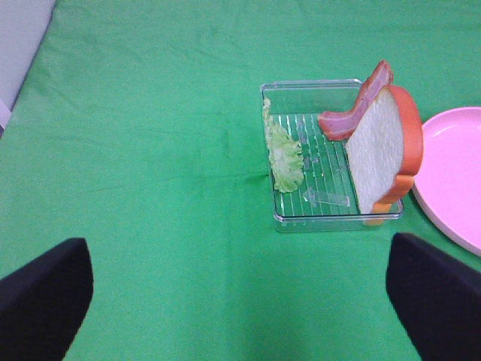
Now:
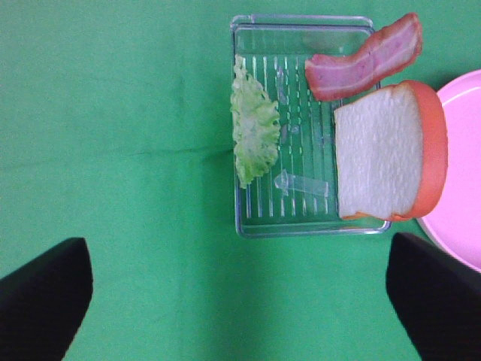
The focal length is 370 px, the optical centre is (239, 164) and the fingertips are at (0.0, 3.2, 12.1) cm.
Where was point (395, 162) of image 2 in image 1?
[387, 140]
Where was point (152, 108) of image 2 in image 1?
[206, 149]
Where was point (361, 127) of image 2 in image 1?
[363, 140]
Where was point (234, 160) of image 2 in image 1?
[269, 175]
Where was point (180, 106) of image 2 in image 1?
[226, 148]
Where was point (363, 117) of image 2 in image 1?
[363, 132]
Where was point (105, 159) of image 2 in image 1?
[170, 182]
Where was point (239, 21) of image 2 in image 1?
[265, 85]
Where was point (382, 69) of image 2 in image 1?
[372, 103]
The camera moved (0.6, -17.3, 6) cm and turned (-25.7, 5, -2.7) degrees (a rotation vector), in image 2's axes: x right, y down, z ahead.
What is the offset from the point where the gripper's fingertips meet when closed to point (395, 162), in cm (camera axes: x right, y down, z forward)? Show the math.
Match in image 1: (387, 140)
Lens distortion: small
Corrected for the turn = (387, 140) rotated by (25.7, -5, 2.7) degrees = (373, -33)
Disparity in y = -33 − 162 = -195 px
Pixels from centre = -33 − 164 = -197 px
Depth = (focal length × move down − pixels from centre × move ahead) ÷ disparity = (370 × (-17.3) − (-197) × 6) ÷ (-195) = (-6401 − (-1182)) ÷ (-195) = -5219 ÷ (-195) = 26.8 cm
Right of the camera = (x − centre x) × depth ÷ focal length = (395 − 239) × 26.8 ÷ 370 = 11.3 cm
Down from the camera = (y − centre y) × depth ÷ focal length = (162 − 164) × 26.8 ÷ 370 = -0.1 cm
Offset = (right, down, depth) − fingertips = (11.3, -0.1, 26.8) − (0.0, 3.2, 12.1) = (11.3, -3.3, 14.7) cm
Between the fingers? no
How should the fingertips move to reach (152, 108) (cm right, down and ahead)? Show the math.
Match in image 1: (206, 149)
Lens distortion: small
Corrected for the turn = (206, 149) rotated by (25.7, -5, 2.7) degrees = (171, -37)
Disparity in y = -37 − 108 = -145 px
Pixels from centre = -37 − 164 = -201 px
Depth = (focal length × move down − pixels from centre × move ahead) ÷ disparity = (370 × (-17.3) − (-201) × 6) ÷ (-145) = (-6401 − (-1206)) ÷ (-145) = -5195 ÷ (-145) = 35.8 cm
Right of the camera ≈ -8.3 cm
Down from the camera ≈ -5.3 cm
Offset = (right, down, depth) − fingertips = (-8.3, -5.3, 35.8) − (0.0, 3.2, 12.1) = (-8.3, -8.5, 23.7) cm
Between the fingers? no
